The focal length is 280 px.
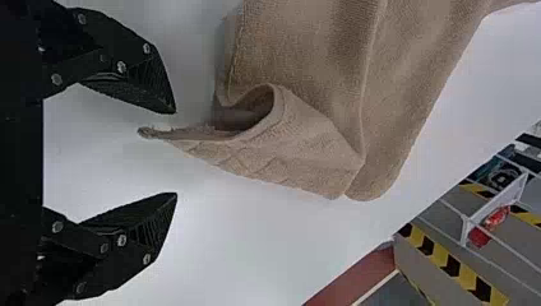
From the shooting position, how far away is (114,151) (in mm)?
207

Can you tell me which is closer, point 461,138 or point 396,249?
point 461,138

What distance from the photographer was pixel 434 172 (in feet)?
1.494

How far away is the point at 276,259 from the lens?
14.13 inches

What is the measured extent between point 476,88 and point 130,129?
0.456 meters

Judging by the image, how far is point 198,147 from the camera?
0.726ft

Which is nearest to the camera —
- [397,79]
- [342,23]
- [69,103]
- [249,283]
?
[69,103]

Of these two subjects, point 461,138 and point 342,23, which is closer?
point 342,23

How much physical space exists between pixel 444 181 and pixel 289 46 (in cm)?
40.9

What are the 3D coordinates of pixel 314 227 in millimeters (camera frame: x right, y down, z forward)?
(53, 101, 368)

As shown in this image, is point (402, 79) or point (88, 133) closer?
point (88, 133)

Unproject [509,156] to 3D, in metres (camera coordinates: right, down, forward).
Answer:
(1.933, 0.036, 2.256)

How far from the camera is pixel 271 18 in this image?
0.215 meters

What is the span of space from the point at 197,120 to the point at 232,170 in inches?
2.17

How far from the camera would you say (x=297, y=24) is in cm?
22.9

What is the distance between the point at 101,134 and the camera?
7.77 inches

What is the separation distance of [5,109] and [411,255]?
2532 millimetres

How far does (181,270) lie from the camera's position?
0.292 meters

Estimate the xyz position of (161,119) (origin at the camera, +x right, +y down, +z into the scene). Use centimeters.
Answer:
(-8.7, -2.5, 21.2)

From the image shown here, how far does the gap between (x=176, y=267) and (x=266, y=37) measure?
0.241 m

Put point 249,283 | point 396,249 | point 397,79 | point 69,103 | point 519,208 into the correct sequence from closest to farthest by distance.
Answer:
point 69,103, point 397,79, point 249,283, point 519,208, point 396,249

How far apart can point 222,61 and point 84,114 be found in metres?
0.103

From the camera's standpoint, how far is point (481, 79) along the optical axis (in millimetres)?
399
